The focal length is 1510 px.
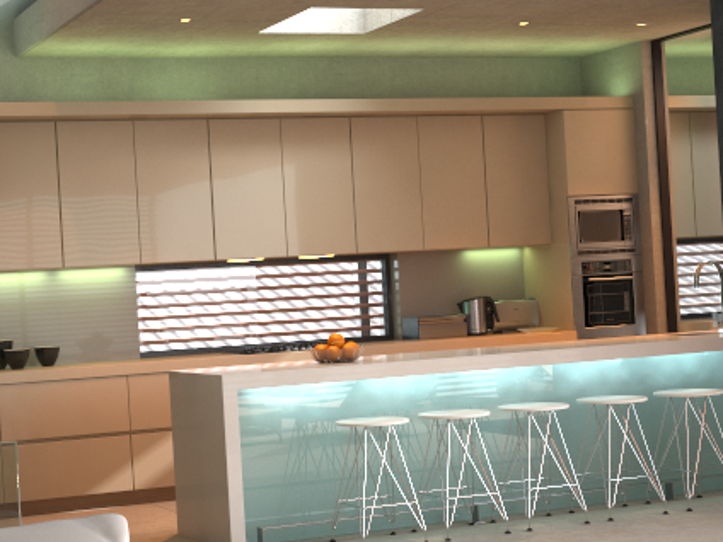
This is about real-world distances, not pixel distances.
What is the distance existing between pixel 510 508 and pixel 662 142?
3751 millimetres

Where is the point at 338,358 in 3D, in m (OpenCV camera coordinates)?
(-0.13, 0.47, 8.13)

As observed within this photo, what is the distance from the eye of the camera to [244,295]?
34.9ft

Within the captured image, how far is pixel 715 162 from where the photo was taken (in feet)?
38.9

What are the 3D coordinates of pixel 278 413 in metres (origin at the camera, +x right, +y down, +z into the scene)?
(-0.43, 0.74, 7.86)

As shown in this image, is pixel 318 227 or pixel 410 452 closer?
pixel 410 452

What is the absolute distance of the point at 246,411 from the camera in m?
7.78

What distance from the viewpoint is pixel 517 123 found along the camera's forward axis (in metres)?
11.1

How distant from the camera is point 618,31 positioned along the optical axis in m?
10.6

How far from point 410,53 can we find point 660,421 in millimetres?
3430

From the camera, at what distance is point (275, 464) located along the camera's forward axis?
7.84 metres

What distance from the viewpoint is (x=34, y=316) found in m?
9.80

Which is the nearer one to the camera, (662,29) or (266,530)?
(266,530)

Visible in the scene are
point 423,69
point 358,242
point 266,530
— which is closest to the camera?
point 266,530

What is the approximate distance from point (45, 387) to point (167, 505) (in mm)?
1071

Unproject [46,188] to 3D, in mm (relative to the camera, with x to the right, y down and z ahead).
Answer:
(-2004, -530, 9471)

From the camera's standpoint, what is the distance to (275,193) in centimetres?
1019

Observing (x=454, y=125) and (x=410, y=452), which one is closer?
(x=410, y=452)

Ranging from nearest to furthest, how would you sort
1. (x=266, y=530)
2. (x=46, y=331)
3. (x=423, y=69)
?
(x=266, y=530) < (x=46, y=331) < (x=423, y=69)

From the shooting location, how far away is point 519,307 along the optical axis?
11275mm

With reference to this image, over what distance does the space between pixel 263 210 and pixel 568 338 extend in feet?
7.92

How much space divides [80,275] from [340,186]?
6.17 feet

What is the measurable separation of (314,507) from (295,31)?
3.29 metres
